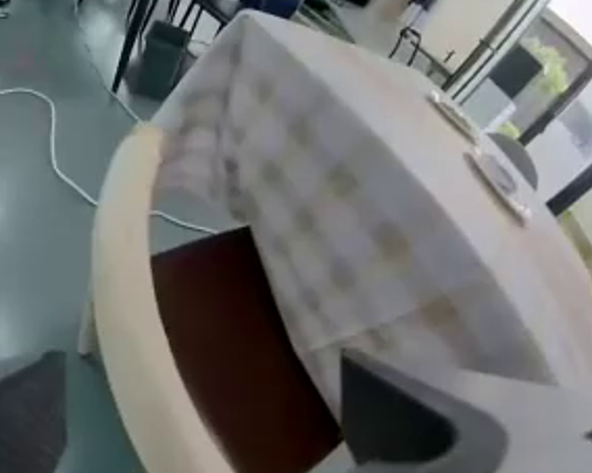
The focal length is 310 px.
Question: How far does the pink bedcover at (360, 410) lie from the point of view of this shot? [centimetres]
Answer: can't see any pink bedcover

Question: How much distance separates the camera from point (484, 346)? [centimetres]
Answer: 26.5

